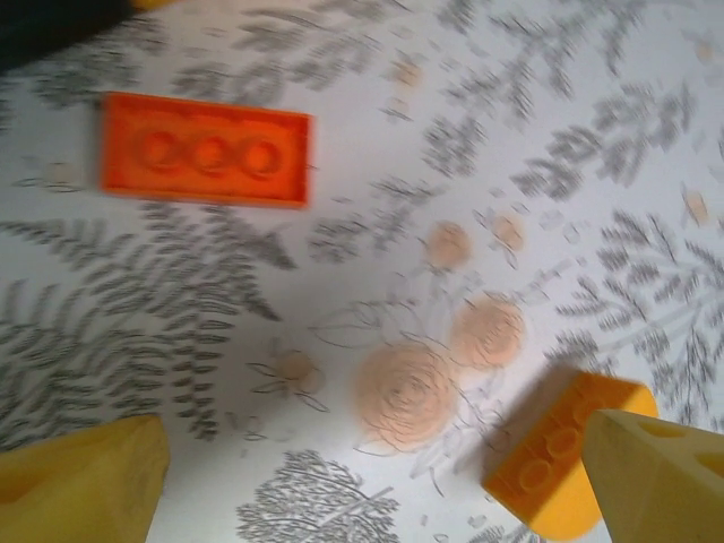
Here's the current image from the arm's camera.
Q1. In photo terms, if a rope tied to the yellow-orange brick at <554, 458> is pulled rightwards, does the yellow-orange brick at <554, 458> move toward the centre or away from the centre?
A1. away from the centre

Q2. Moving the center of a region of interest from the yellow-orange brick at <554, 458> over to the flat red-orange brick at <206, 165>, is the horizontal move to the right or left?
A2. left

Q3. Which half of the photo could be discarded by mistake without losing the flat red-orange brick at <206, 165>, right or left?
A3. right

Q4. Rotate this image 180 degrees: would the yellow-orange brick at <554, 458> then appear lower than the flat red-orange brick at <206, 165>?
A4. no

